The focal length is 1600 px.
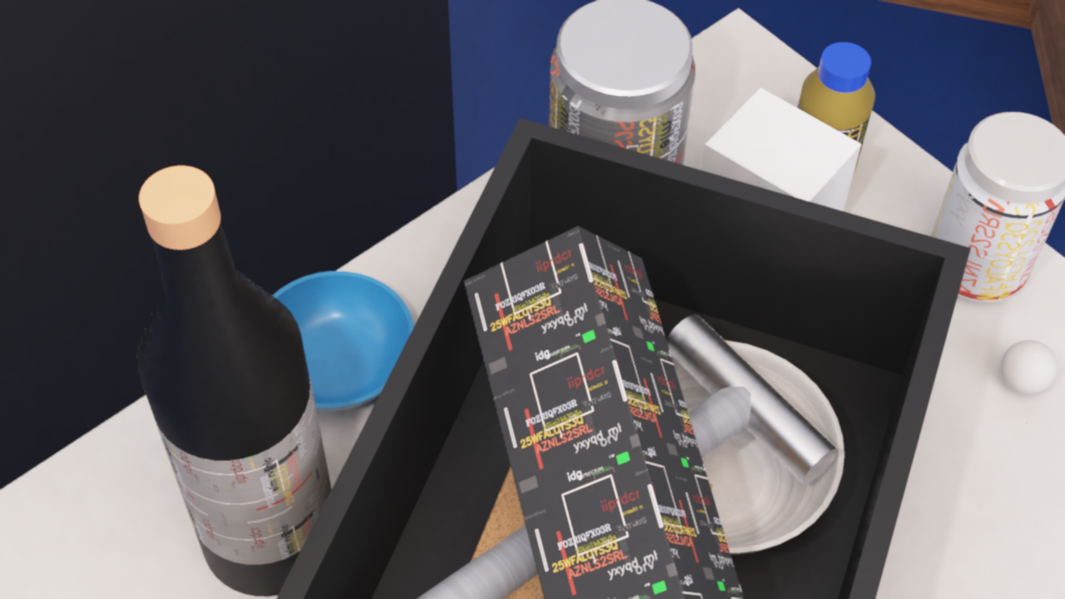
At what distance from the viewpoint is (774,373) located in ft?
3.00

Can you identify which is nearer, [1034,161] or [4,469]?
[1034,161]

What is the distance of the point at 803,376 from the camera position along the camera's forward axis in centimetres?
90.3

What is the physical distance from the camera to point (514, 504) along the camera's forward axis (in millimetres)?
817

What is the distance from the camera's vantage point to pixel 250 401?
717 millimetres

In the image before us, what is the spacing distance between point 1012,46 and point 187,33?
1.20 meters

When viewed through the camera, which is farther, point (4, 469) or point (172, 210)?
point (4, 469)

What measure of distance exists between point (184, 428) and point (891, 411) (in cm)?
42.5

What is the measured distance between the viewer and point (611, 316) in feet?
2.48

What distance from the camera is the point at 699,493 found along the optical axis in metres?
0.76

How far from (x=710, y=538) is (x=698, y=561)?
0.082 feet

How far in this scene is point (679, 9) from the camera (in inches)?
82.94

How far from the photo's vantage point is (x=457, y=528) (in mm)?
891

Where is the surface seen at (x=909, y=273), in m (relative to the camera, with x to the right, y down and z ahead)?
(0.207, -0.014, 0.877)

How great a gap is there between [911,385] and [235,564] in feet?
1.19

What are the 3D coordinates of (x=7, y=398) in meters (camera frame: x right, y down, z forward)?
(-0.473, 0.089, 1.441)

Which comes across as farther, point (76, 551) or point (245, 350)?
point (76, 551)
